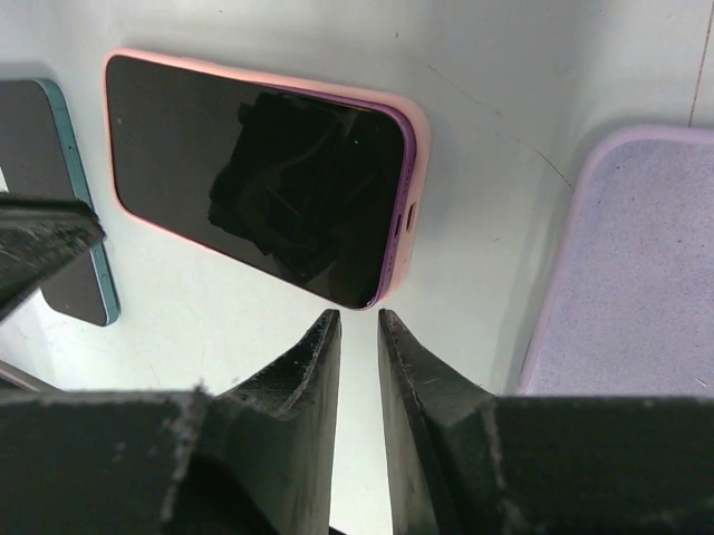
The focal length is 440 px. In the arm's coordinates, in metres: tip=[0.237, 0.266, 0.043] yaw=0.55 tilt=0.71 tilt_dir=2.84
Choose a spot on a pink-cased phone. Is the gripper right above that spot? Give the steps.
Pink-cased phone: at (399, 108)
Going straight down, the gripper lands at: (378, 303)
Offset right in the image ~ 0.004 m
Offset up in the image ~ 0.067 m
Image right, in the arm's axes = (cos(yaw), sin(yaw)) = (cos(0.55), sin(0.55)) = (0.853, 0.523)
Image up, in the arm's axes = (-sin(yaw), cos(yaw)) = (-0.523, 0.853)
Move = offset right * image right + offset up * image up = 0.004 * (0.853, 0.523) + 0.067 * (-0.523, 0.853) = (-0.032, 0.059) m
Target = tip + move = (0.237, 0.266) + (-0.032, 0.059) = (0.205, 0.325) m
Length of the move = sqrt((-0.032)**2 + 0.059**2) = 0.067 m
Lined up (within 0.02 m)? 0.067 >= 0.02, so no
